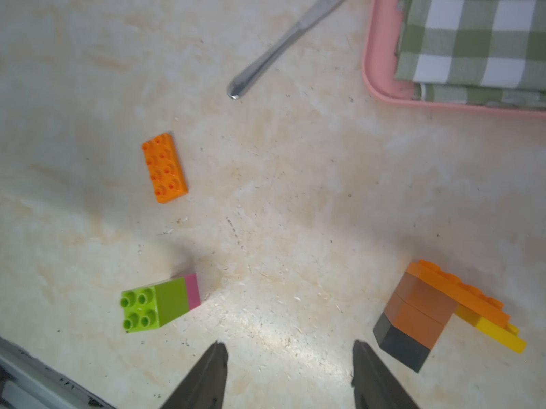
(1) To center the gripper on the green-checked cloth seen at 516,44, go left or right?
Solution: Right.
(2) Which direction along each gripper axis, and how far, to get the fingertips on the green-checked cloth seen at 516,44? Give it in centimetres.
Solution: Right 17.1 cm, then up 11.9 cm, then forward 15.0 cm.
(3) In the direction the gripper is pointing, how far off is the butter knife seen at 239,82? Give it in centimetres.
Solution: About 20.4 cm.
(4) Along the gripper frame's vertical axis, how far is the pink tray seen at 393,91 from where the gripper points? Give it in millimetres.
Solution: Up 89 mm.
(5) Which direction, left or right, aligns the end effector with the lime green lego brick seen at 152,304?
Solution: Left.
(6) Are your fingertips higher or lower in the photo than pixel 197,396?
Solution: Higher.
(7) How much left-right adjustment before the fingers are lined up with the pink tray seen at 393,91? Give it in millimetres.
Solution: Right 91 mm.
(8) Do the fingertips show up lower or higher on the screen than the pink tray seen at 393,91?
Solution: Lower.
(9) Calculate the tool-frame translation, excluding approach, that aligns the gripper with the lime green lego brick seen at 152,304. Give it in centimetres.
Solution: Left 11.1 cm, then down 5.2 cm.
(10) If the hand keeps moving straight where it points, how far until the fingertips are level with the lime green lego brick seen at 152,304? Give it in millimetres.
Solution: About 71 mm.
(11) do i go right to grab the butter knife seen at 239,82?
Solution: No.
